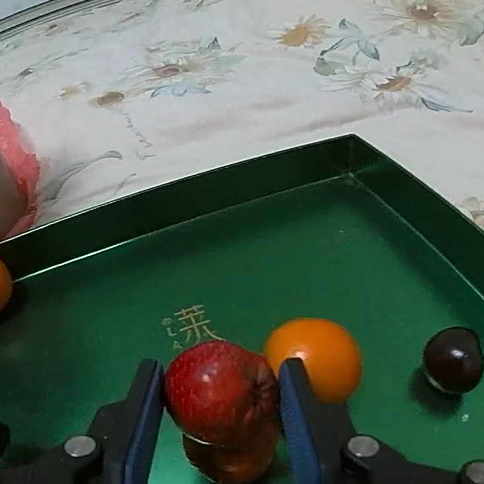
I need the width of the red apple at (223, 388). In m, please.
The red apple at (223, 388): about 0.031m.
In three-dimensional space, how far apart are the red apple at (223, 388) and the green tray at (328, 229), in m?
About 0.161m apart.
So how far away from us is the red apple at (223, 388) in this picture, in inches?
Roughly 4.0in.
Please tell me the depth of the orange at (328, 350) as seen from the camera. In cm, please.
It's roughly 13.7cm from the lens.
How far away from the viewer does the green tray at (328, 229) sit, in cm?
Estimated at 23.8cm.
